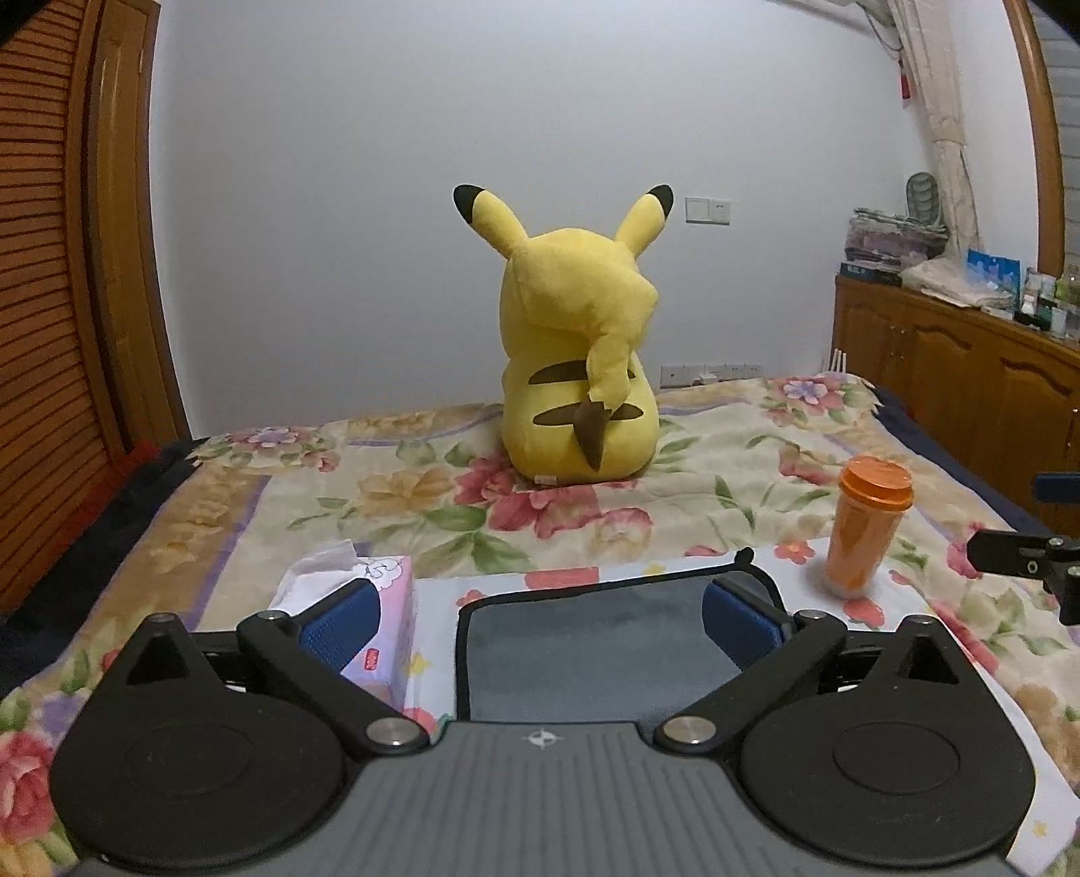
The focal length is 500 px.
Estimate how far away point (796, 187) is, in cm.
151.9
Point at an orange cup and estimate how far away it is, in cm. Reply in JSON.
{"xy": [867, 523], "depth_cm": 41.1}
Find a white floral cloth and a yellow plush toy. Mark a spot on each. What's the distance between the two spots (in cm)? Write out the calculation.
White floral cloth: pixel (445, 594), depth ≈ 49.4 cm
Yellow plush toy: pixel (580, 351), depth ≈ 67.6 cm
Difference in the image plane ≈ 32.4 cm
Depth difference = 67.6 − 49.4 = 18.2 cm
Straight-line distance = √(difference in the image plane² + depth difference²) = √(32.4² + 18.2²) = 37.2 cm
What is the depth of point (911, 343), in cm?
134.1
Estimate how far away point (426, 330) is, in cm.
162.3
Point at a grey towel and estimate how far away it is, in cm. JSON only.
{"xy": [587, 640], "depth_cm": 42.0}
